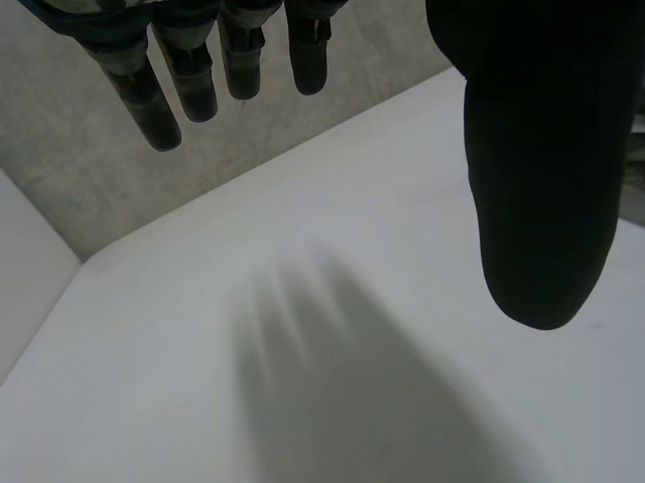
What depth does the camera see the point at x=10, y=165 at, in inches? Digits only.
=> 22.7
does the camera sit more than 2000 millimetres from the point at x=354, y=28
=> no
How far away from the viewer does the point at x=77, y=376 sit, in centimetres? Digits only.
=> 31.8
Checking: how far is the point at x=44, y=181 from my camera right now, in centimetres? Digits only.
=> 59.6
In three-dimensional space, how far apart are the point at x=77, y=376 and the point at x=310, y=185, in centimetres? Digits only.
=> 30.5
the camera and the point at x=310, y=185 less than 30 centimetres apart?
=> no
